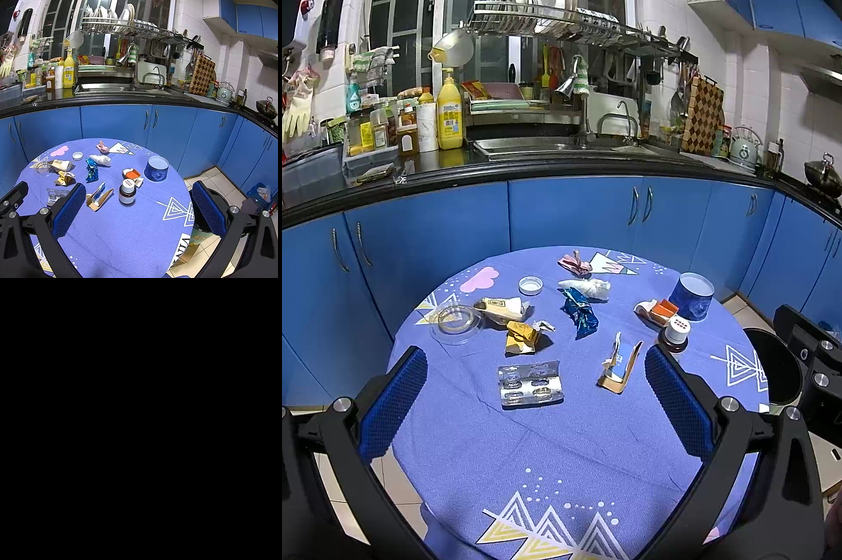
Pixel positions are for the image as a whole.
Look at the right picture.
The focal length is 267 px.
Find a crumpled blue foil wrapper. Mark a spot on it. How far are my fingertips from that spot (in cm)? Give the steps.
Where the fingertips would meet: at (535, 346), depth ≈ 13.1 cm
Crumpled blue foil wrapper: at (580, 313), depth ≈ 38.9 cm
Ahead = object depth - fingertip depth = 38.9 - 13.1 = 25.8 cm
Right of the fingertips ≈ 6.8 cm
Down from the fingertips ≈ 1.9 cm
Distance = √(ahead² + right² + down²) = √(25.8² + 6.8² + 1.9²) = 26.7 cm
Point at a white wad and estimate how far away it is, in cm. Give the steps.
Pixel: (587, 287)
Edges: (558, 281), (609, 292)
Apparent size = √((609 - 558)² + (292 - 281)²) = 52 px
Physical size ≈ 8.8 cm
Distance from the camera = focal length · physical size / apparent size = 267 · 8.8 / 52 = 45.2 cm
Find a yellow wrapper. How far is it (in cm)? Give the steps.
Pixel: (521, 337)
Edges: (530, 326), (530, 353)
Apparent size = 353 - 326 = 27 px
Physical size ≈ 3.7 cm
Distance from the camera = focal length · physical size / apparent size = 267 · 3.7 / 27 = 36.6 cm
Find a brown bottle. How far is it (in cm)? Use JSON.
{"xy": [674, 335], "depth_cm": 29.6}
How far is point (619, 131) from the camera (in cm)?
101.8
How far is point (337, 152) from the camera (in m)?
0.636
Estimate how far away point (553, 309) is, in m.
0.428
